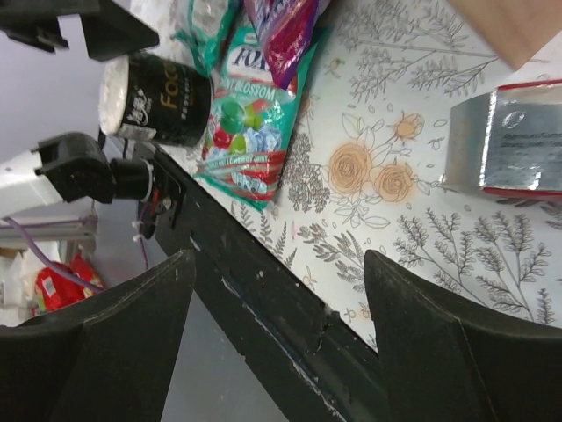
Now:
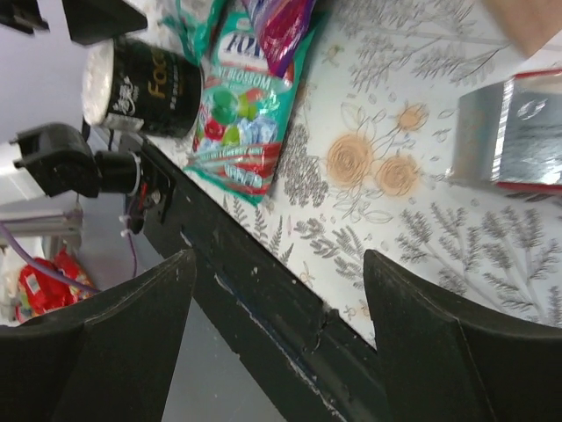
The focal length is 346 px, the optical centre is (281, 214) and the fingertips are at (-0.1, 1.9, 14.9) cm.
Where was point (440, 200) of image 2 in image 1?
[435, 205]
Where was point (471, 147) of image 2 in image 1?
[461, 154]
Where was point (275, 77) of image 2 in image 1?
[279, 89]
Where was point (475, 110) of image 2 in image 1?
[465, 119]
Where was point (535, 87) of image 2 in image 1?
[517, 98]
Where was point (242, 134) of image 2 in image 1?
[248, 142]
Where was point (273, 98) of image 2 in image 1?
[277, 109]
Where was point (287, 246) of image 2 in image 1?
[291, 250]
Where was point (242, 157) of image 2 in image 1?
[248, 164]
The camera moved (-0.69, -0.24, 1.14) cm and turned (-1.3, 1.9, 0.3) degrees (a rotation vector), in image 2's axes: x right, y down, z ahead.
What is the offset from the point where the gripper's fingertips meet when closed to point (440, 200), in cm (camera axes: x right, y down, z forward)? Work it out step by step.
Match in image 1: (435, 205)
Lens distortion: small
Without the rotation = (435, 205) rotated by (1.3, -1.9, -0.3) degrees = (422, 197)
Shift in x = 422 − 440 = -18 px
Pixels from centre = 422 − 281 = 141 px
Depth = (focal length × move right − pixels from centre × move ahead) / shift = (346 × (-0.69) − 141 × 1.14) / (-18) = (-238.74 − 160.74) / (-18) = -399.48 / (-18) = 22.2 cm
Right of the camera = (x − centre x) × depth / focal length = (440 − 281) × 22.2 / 346 = 10.2 cm
Down from the camera = (y − centre y) × depth / focal length = (200 − 214) × 22.2 / 346 = -0.9 cm
Offset = (right, down, depth) − fingertips = (10.2, -0.9, 22.2) − (-0.1, 1.9, 14.9) = (10.3, -2.8, 7.3) cm
Between the fingers? no
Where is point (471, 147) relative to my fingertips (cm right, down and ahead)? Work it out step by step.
Match in image 1: (461, 154)
Lens distortion: small
Without the rotation = (461, 154) rotated by (1.3, -1.9, -0.3) degrees = (447, 146)
Shift in x = 447 − 471 = -24 px
Pixels from centre = 447 − 281 = 166 px
Depth = (focal length × move right − pixels from centre × move ahead) / shift = (346 × (-0.69) − 166 × 1.14) / (-24) = (-238.74 − 189.24) / (-24) = -427.98 / (-24) = 17.8 cm
Right of the camera = (x − centre x) × depth / focal length = (471 − 281) × 17.8 / 346 = 9.8 cm
Down from the camera = (y − centre y) × depth / focal length = (147 − 214) × 17.8 / 346 = -3.4 cm
Offset = (right, down, depth) − fingertips = (9.8, -3.4, 17.8) − (-0.1, 1.9, 14.9) = (9.9, -5.3, 2.9) cm
Between the fingers? no
